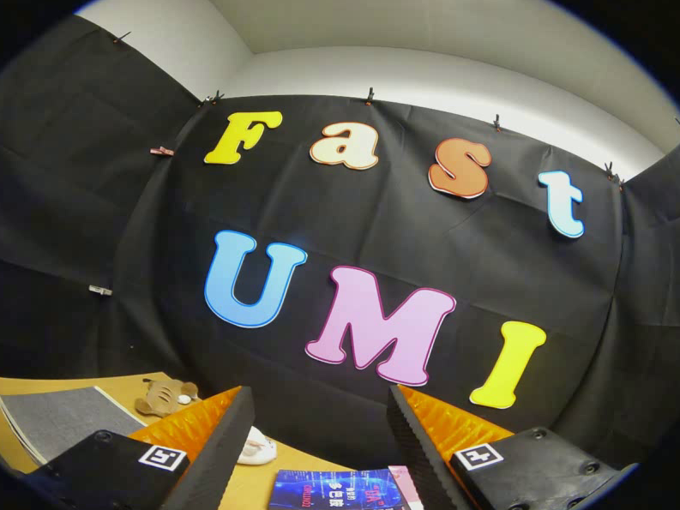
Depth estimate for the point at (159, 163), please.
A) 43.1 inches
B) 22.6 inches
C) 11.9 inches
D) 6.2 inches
A) 43.1 inches
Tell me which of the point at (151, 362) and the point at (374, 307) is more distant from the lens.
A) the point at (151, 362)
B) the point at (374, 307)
A) the point at (151, 362)
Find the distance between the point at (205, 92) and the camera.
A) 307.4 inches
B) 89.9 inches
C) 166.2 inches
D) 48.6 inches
D) 48.6 inches
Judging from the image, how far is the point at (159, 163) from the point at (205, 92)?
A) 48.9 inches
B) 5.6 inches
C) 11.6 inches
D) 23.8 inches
D) 23.8 inches
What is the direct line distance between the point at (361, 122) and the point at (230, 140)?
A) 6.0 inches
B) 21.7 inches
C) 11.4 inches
B) 21.7 inches
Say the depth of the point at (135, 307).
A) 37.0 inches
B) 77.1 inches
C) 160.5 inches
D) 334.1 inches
A) 37.0 inches
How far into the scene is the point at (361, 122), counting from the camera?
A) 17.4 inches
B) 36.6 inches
B) 36.6 inches
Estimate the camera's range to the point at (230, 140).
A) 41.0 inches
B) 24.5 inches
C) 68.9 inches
A) 41.0 inches
